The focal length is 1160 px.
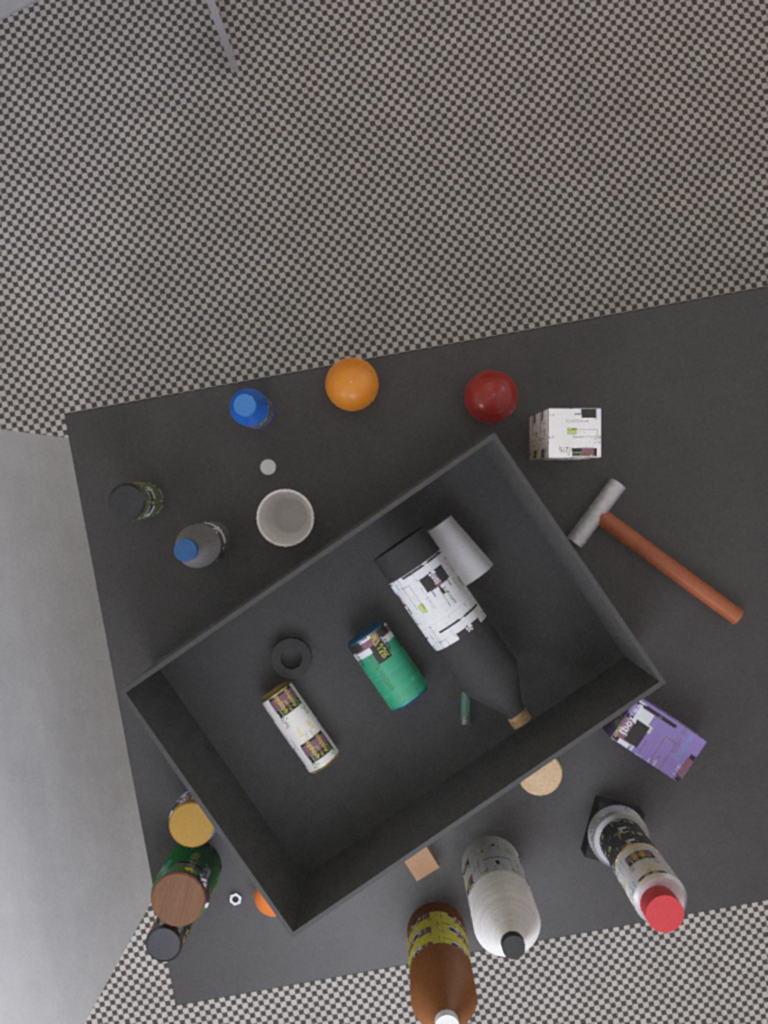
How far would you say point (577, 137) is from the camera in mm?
2406

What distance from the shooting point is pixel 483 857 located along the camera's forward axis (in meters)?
1.665

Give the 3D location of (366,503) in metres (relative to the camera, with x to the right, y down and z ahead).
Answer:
(-0.026, -0.013, 1.738)

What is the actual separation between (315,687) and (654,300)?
1181 mm

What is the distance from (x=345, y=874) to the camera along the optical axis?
1.625 m

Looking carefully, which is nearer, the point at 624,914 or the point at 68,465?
the point at 624,914

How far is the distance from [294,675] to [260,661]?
5.9cm

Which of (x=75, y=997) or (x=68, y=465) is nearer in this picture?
(x=75, y=997)

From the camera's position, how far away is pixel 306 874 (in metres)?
1.751

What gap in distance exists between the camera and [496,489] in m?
1.735

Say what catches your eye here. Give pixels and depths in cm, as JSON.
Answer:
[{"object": "bottle", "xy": [202, 544], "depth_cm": 155.8}, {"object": "cylinder", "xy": [661, 909], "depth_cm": 139.9}]

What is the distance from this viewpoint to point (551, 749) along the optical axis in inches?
61.12

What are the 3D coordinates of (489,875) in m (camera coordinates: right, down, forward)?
(0.145, 0.498, 1.588)

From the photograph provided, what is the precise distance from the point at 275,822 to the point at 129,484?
56.0 centimetres

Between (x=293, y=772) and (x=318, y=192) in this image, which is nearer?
(x=293, y=772)

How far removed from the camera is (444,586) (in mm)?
1606

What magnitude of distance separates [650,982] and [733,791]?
0.912 meters

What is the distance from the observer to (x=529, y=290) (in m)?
2.415
